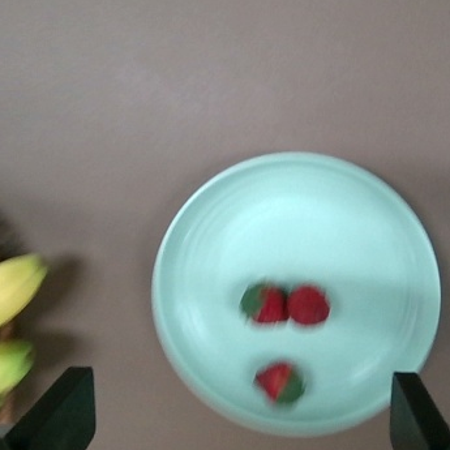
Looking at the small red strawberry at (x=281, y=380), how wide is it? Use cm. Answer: 2.8
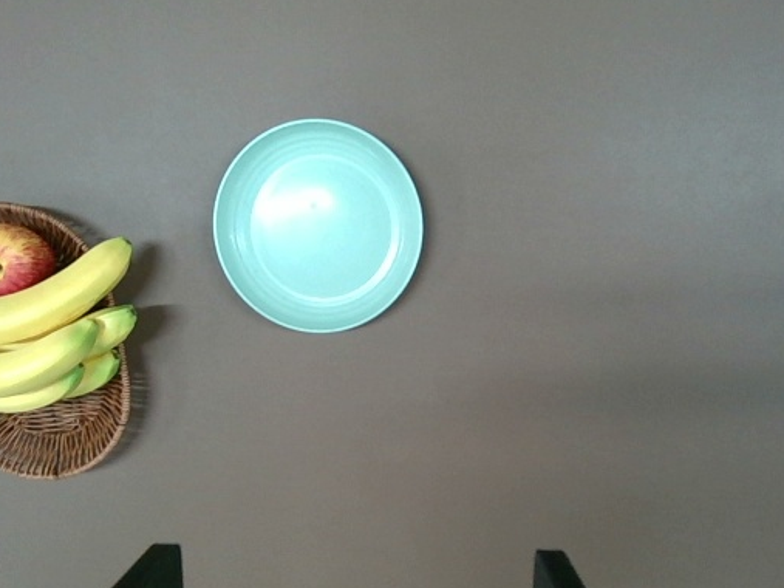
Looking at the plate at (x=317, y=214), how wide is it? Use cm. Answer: 19.9
